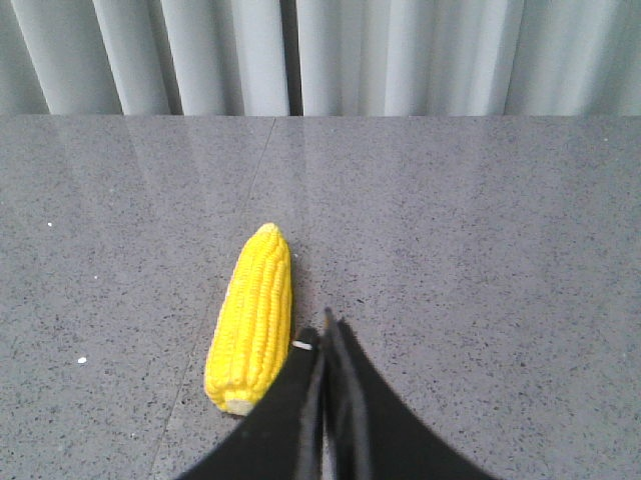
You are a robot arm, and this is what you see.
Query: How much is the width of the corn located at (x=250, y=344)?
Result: 4.9cm
